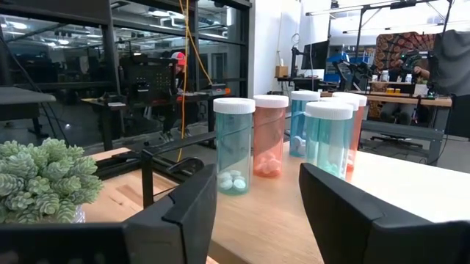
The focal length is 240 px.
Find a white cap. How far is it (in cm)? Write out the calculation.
Position in the image: (228, 105)
Opposite edges: (214, 105), (255, 105)
Span in the image = 255 − 214 = 41 px
True span ≈ 2.6 cm
Depth = focal length × true span / span in the image = 240 × 2.6 / 41 = 15.2 cm
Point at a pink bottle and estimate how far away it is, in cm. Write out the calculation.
Position in the image: (272, 103)
Opposite edges: (270, 177), (271, 95)
Span in the image = √((271 − 270)² + (177 − 95)²) = 82 px
True span ≈ 6.3 cm
Depth = focal length × true span / span in the image = 240 × 6.3 / 82 = 18.4 cm
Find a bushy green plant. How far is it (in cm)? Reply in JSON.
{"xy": [49, 183], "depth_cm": 25.6}
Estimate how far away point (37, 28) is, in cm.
289.2
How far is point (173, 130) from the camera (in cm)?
331.4
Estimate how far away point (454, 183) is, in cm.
18.1
